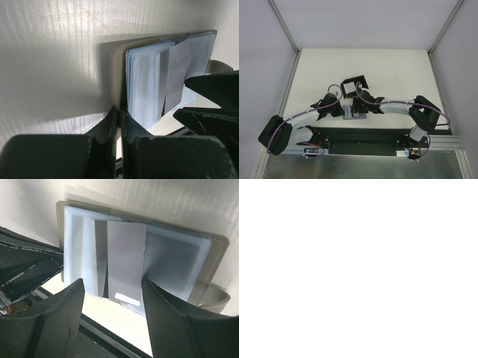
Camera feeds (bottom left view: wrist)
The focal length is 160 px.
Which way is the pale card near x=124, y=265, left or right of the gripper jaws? Right.
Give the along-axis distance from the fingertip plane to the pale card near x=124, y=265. 1.9 cm.
